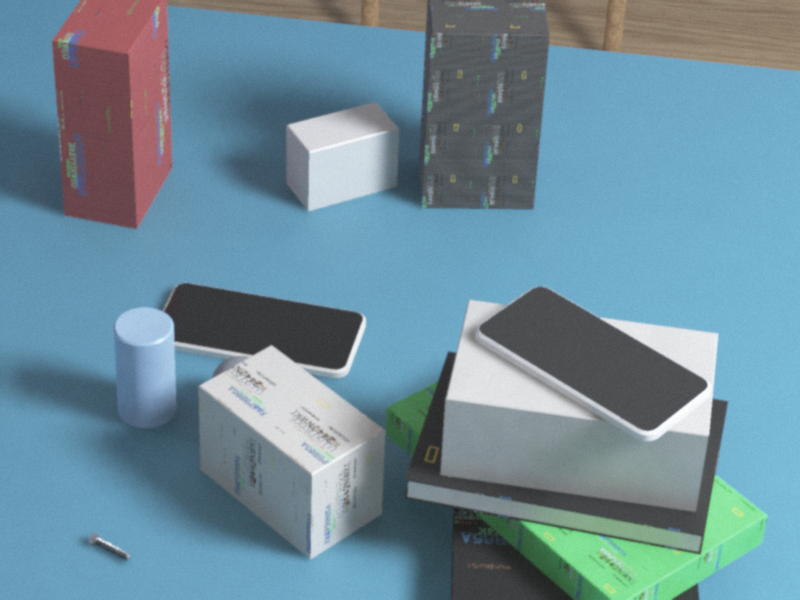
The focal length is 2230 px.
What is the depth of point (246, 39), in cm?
200.7
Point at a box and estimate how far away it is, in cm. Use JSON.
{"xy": [342, 156], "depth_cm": 179.3}
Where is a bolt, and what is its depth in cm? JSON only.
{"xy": [108, 546], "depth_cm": 150.3}
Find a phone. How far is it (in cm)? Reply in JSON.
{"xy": [593, 363], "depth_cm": 144.7}
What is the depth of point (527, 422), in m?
1.429
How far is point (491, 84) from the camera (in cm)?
174.5
